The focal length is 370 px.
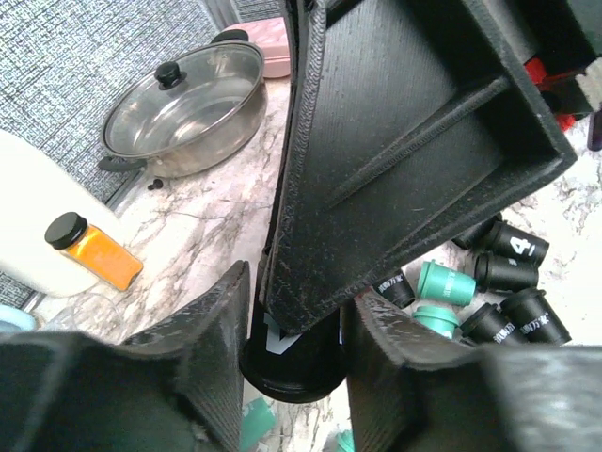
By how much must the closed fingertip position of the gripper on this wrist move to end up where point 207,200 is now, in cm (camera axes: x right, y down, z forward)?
(-12.2, -5.6, 35.8)

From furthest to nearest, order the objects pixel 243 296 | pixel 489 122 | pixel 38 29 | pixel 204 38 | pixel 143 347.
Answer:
pixel 204 38 → pixel 38 29 → pixel 243 296 → pixel 489 122 → pixel 143 347

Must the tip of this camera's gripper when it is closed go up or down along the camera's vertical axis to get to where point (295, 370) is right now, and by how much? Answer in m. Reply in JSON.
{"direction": "down", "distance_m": 0.027}

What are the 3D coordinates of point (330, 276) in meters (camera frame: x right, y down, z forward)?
(0.008, 0.013, 0.097)

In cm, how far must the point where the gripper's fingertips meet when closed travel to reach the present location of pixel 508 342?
20.4

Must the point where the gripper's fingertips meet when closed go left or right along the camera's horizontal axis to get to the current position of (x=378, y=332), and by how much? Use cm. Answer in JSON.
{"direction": "right", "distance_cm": 2.3}

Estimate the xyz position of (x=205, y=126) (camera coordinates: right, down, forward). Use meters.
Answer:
(-0.156, -0.165, 0.602)

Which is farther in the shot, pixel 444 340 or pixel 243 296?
pixel 243 296

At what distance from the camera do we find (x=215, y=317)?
9.0 centimetres

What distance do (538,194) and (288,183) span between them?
35.0cm

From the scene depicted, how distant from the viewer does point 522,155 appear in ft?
0.30

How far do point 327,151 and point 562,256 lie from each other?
0.31m

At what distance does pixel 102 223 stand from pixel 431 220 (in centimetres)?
47.6

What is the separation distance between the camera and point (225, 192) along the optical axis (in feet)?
1.66

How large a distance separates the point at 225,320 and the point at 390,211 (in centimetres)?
5.0

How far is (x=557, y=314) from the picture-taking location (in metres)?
0.28

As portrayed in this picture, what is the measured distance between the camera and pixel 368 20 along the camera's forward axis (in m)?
0.08

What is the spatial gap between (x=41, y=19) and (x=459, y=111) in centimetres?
64.4

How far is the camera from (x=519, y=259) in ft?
0.99

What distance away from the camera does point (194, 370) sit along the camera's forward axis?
6.6 centimetres

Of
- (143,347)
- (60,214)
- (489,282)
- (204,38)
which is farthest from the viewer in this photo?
(204,38)

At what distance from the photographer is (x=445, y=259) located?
13.52 inches

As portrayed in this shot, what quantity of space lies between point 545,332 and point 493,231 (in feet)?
0.29

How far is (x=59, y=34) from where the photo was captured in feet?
1.75

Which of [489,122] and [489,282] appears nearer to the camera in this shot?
[489,122]

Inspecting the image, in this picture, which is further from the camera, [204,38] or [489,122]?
[204,38]

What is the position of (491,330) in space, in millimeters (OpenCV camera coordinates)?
(141, 76, 270)
